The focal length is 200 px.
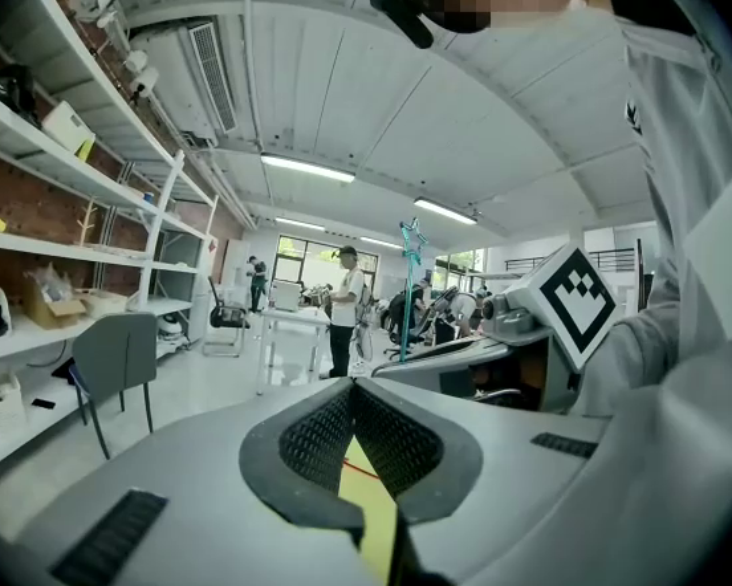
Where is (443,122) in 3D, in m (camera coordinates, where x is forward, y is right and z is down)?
(1.603, 0.825, -1.723)

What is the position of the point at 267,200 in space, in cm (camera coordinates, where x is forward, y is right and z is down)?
(390.1, -218.8, -205.6)

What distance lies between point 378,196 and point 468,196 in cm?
156.1

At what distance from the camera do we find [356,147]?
2216 millimetres

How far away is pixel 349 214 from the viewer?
4.450 m

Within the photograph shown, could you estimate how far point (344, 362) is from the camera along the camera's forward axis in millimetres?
2126

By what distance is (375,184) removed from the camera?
2.758 metres

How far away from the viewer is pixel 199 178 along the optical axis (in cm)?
226.6

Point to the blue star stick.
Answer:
[413, 247]

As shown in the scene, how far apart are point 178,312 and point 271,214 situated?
3266 millimetres

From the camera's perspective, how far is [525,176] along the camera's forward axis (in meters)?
2.031

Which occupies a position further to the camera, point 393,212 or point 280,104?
point 393,212

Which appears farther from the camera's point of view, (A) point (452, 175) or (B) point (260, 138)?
(A) point (452, 175)

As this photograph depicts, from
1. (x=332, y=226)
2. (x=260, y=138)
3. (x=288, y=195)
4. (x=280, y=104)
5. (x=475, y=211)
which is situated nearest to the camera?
(x=280, y=104)

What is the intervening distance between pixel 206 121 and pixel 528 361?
276.4 cm

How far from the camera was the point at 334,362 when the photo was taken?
2.136 metres

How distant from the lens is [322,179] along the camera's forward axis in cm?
307.9

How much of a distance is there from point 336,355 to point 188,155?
322.0 cm
